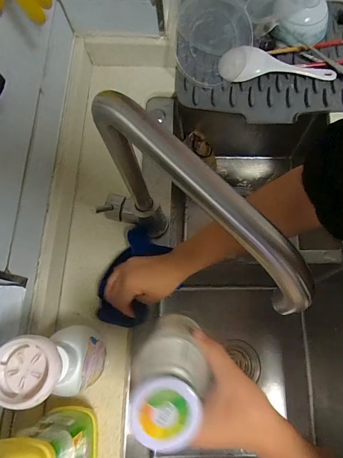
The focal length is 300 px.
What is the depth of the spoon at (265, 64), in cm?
58.4
